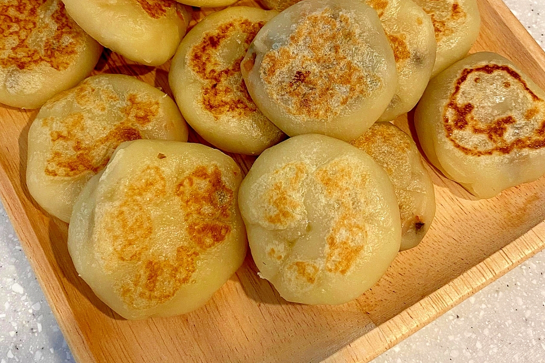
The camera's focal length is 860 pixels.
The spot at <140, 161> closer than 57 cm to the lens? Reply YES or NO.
YES
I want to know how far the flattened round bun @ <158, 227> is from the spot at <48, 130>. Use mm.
around 66 mm
